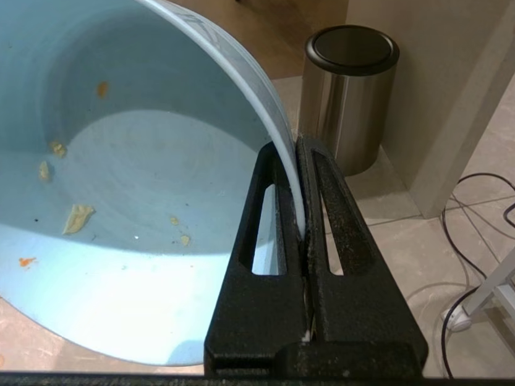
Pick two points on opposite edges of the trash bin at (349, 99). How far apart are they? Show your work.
Physical size ~ 19.2 cm
Endpoints: (302, 90), (387, 107)
Size in the image = sqrt((387 - 302)**2 + (107 - 90)**2) = 87 px
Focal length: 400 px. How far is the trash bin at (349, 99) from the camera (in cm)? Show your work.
Depth = focal length * physical size / size in the image = 400 * 19.2 / 87 = 88.3 cm
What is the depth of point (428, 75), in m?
0.795
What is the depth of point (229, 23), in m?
1.625
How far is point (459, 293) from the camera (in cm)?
79.2
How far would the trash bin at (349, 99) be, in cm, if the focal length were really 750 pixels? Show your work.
Depth = focal length * physical size / size in the image = 750 * 19.2 / 87 = 165.5 cm
